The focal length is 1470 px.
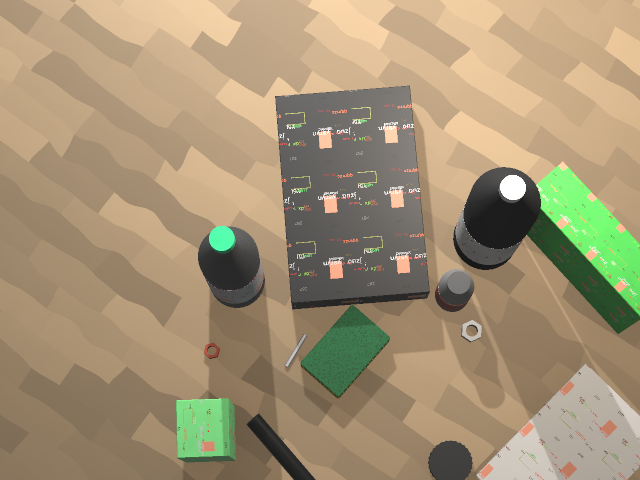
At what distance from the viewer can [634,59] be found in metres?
2.077

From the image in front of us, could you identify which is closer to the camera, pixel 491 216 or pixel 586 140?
pixel 491 216

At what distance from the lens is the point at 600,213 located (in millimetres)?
1875

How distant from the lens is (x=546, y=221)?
1.897 m

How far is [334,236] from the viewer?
77.64 inches

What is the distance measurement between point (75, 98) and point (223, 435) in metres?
0.543

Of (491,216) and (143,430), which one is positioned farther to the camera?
(143,430)

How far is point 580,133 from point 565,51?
12.1cm

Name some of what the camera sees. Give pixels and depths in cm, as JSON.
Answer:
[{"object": "bottle", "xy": [454, 290], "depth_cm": 191.0}]

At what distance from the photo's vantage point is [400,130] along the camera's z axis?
200.0 cm

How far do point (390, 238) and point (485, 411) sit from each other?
26.7 cm

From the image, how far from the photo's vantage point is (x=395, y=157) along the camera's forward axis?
1.993 meters

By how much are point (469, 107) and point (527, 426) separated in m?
0.451

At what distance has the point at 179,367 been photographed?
1997 millimetres

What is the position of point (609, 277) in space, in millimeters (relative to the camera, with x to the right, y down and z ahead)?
(366, 47, 1859)

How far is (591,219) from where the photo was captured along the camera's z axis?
6.148 feet

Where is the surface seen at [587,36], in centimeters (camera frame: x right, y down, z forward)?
(37.9, -28.8, 208.4)

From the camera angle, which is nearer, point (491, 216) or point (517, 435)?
point (491, 216)
